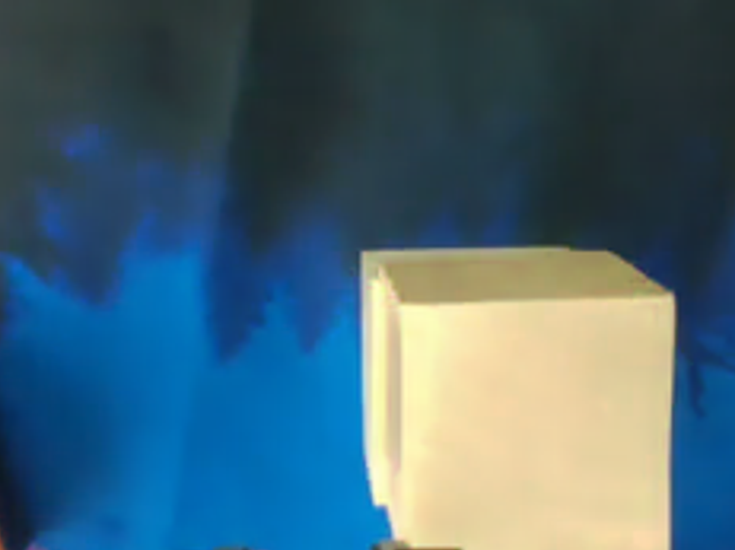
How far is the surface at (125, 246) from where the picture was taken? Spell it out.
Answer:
forty-one centimetres
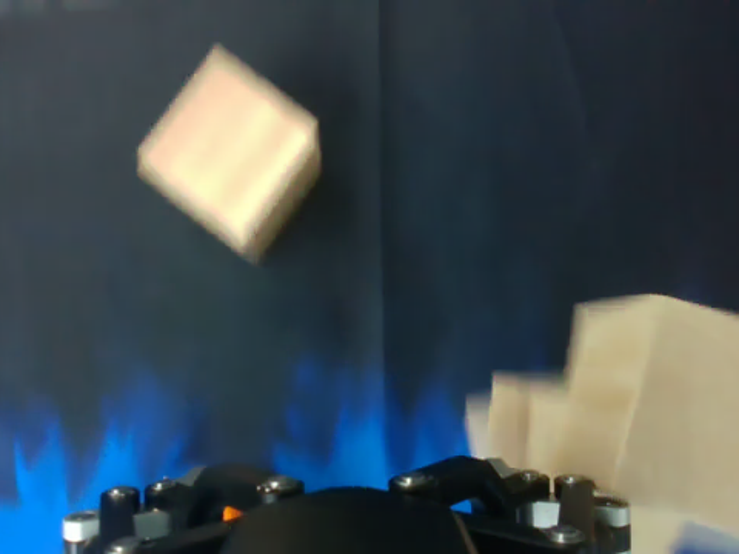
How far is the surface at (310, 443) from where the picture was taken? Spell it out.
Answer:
thirty-nine centimetres
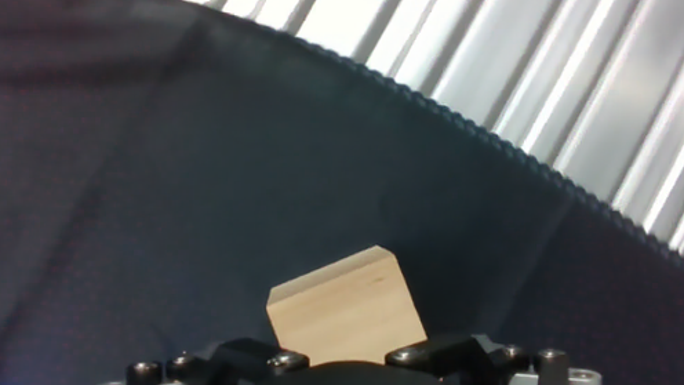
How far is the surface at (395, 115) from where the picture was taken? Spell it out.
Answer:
thirty-three centimetres
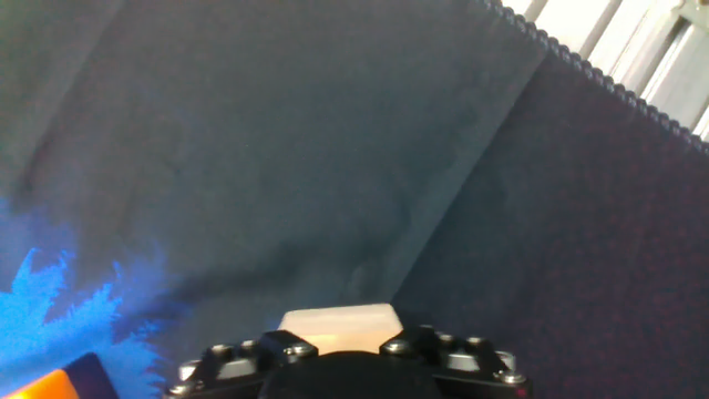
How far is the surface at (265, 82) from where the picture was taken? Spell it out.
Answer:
twenty-nine centimetres
